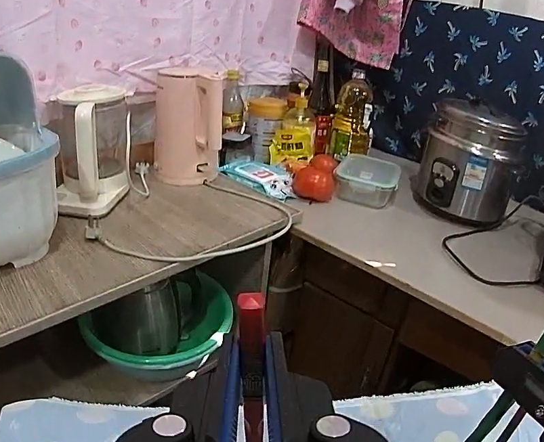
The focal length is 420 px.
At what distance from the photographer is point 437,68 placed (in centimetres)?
109.9

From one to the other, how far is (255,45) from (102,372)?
0.943 m

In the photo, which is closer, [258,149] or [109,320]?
[109,320]

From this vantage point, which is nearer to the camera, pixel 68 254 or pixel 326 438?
pixel 326 438

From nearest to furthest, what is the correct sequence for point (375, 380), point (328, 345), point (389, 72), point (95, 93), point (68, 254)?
point (68, 254) < point (95, 93) < point (375, 380) < point (328, 345) < point (389, 72)

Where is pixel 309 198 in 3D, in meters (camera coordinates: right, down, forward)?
(0.087, -0.051, 0.951)

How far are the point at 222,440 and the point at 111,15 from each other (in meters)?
0.879

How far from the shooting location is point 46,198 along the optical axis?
54.9cm

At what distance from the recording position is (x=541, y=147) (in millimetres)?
961

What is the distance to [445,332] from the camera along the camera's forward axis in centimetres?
73.5

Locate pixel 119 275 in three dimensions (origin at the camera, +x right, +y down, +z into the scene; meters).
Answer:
(-0.224, 0.080, 0.582)

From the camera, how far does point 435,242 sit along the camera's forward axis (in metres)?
0.827

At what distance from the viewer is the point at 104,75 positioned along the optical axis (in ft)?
2.616

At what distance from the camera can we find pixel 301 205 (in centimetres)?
92.2

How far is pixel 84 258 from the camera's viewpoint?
0.605 m

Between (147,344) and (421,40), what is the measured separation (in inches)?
43.29

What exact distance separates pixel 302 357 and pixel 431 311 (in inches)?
19.14

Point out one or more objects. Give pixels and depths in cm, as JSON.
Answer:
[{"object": "wooden counter", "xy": [143, 244], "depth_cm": 66.3}, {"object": "rice cooker", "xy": [468, 163], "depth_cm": 83.9}, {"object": "green basin", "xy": [158, 365], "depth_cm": 73.2}]
